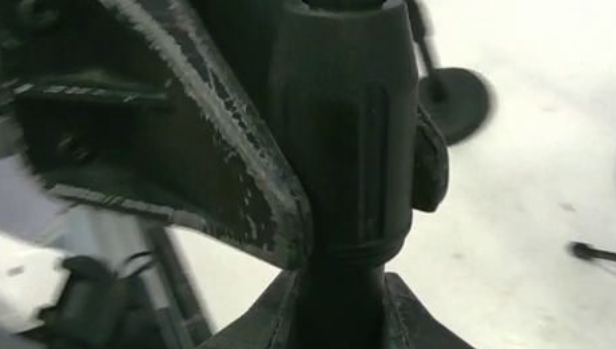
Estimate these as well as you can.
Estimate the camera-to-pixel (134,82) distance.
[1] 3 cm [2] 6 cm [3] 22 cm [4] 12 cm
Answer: [4]
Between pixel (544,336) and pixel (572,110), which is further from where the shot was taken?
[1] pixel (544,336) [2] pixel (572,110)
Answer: [2]
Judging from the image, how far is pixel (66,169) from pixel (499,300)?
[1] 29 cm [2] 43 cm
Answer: [2]
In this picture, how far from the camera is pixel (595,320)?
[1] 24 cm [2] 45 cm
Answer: [2]
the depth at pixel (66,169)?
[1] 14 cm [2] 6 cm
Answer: [1]
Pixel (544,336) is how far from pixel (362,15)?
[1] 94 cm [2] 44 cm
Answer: [2]
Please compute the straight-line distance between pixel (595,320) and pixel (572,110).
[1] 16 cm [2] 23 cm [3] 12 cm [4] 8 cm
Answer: [2]
